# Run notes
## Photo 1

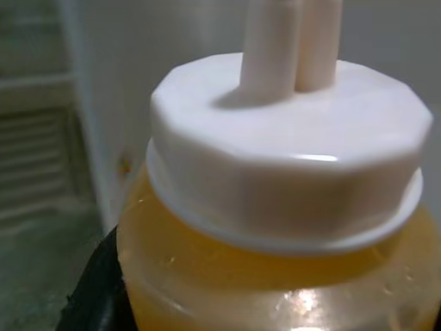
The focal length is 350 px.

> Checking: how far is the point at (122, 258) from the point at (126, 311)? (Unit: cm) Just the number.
0.9
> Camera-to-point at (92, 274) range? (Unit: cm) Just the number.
6.3
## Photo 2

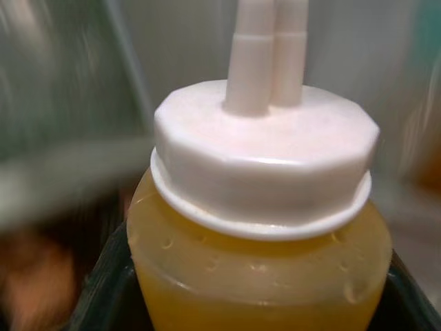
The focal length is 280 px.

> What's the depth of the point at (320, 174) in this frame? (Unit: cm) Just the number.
6.0
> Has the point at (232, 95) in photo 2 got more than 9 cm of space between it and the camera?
no
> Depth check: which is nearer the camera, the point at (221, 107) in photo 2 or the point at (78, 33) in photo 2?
point at (221, 107) in photo 2
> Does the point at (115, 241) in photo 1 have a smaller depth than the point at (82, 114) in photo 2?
yes
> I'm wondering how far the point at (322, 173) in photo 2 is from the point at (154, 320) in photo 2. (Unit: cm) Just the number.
5.0
